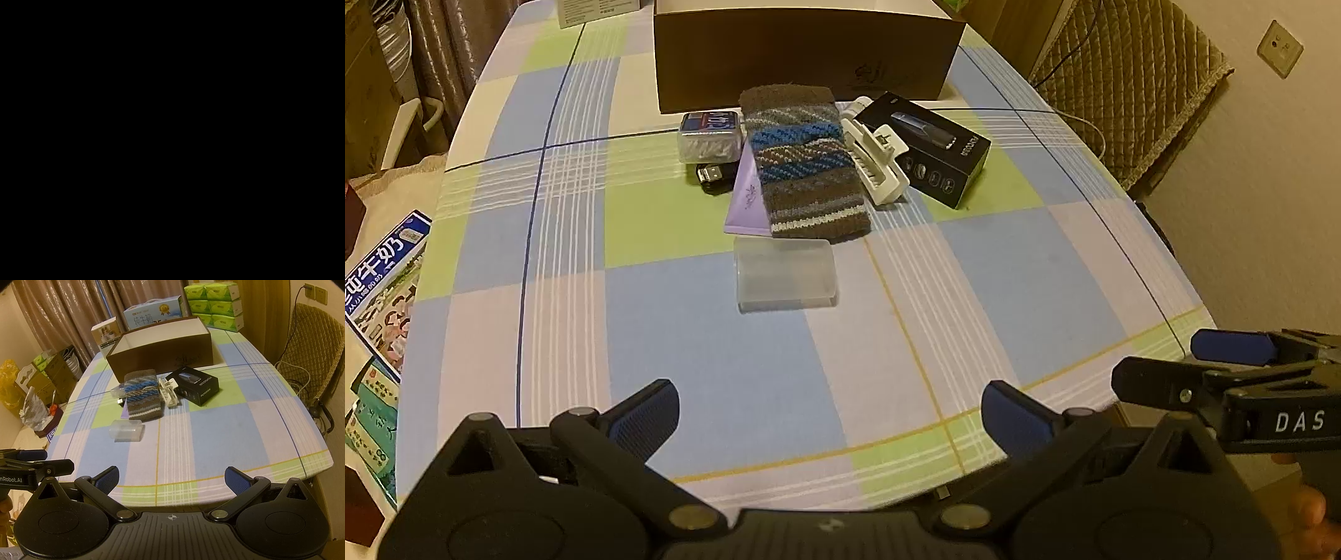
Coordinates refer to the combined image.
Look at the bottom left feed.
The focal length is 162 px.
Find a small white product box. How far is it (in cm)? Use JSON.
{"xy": [105, 333], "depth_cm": 63.6}
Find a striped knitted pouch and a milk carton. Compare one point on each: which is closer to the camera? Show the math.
Striped knitted pouch: at (143, 393), depth ≈ 41.4 cm
Milk carton: at (152, 316), depth ≈ 61.8 cm
Depths: 41.4 < 61.8
Closer: striped knitted pouch
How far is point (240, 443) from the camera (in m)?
0.31
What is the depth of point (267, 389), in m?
0.39
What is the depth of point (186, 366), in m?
0.46
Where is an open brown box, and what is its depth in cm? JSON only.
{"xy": [163, 352], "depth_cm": 46.4}
